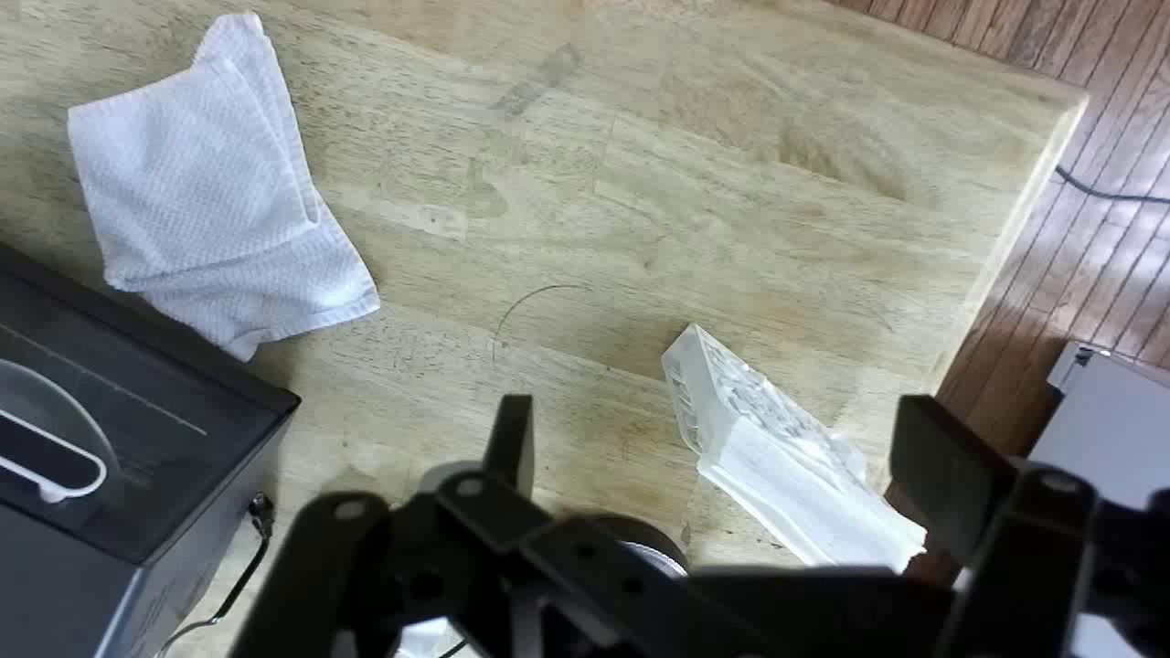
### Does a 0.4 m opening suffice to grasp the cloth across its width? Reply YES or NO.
YES.

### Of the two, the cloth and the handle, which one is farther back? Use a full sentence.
Between the cloth and the handle, the one lying at greater depth is the cloth.

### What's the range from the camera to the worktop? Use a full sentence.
The worktop is at a depth of 0.514 m.

